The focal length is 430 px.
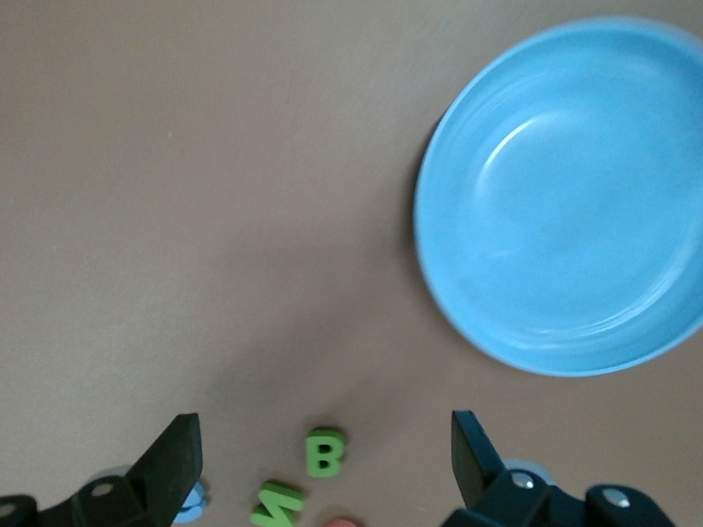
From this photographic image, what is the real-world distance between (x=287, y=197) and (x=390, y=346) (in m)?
0.12

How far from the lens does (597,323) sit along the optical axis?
266mm

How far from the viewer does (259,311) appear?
0.28 meters

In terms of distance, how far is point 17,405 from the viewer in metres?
0.29

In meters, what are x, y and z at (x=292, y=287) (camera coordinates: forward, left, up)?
(0.274, 0.039, -0.014)

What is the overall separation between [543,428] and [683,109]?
0.22m

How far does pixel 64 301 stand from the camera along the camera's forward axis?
276 mm

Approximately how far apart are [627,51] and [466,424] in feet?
0.74

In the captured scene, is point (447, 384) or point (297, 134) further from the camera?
point (447, 384)

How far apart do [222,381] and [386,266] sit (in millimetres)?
135

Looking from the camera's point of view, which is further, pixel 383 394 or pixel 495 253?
pixel 383 394

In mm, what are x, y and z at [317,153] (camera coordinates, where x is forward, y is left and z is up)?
(259, 22, 68)

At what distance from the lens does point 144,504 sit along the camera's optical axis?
0.361 ft

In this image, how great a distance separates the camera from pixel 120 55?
24.9 cm

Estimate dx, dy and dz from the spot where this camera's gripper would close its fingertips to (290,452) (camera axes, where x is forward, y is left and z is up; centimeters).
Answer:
(13.2, 3.3, -7.1)

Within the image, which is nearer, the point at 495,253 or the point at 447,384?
the point at 495,253

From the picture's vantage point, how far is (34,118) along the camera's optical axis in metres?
0.26

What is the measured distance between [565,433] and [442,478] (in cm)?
9.1

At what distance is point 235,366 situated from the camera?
28.4cm

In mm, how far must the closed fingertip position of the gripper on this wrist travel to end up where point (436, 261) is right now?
116

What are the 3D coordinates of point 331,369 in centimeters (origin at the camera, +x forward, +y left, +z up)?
(28.4, 1.5, -6.9)

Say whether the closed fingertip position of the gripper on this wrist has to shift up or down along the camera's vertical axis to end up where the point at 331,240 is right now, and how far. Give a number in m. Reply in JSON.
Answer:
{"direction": "up", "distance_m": 0.075}

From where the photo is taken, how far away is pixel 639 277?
263 mm

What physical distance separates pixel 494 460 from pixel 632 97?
23.4 centimetres

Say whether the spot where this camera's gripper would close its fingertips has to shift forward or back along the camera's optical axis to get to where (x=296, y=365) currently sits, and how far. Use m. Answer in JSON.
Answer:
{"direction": "forward", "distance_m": 0.120}
